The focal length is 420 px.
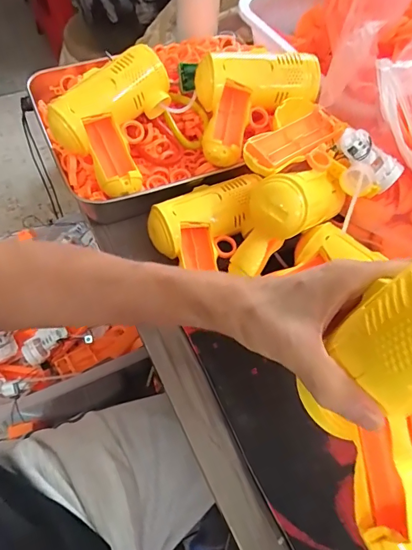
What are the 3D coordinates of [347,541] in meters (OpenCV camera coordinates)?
(0.107, 0.202, 0.316)

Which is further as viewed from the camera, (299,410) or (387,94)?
(387,94)

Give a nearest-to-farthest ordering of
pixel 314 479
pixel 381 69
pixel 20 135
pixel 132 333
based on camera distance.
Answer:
pixel 314 479 → pixel 381 69 → pixel 132 333 → pixel 20 135

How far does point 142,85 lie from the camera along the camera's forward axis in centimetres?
42.7

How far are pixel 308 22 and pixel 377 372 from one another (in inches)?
24.90

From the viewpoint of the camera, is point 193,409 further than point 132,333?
No

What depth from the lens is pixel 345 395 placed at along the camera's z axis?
200mm

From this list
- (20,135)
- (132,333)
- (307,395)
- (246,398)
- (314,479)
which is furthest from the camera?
(20,135)

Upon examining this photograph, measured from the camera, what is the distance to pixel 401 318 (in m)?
0.175

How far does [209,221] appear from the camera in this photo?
42.5 cm

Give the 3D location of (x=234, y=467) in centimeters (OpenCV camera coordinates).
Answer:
(2.4, 15.9, 34.4)

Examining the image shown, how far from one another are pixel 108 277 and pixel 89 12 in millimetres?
950

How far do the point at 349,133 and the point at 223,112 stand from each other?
0.136 meters

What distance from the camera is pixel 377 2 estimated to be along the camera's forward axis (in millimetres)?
379

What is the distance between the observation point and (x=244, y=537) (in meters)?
0.322

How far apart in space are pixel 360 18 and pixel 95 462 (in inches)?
19.81

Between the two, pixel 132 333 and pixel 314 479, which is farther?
pixel 132 333

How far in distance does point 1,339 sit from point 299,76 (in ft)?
1.804

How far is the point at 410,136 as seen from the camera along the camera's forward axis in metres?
0.423

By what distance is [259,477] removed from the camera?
0.341 meters

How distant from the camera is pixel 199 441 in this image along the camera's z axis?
0.350m

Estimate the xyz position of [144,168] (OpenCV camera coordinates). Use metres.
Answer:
(-0.068, -0.118, 0.459)

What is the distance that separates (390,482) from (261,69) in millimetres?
393
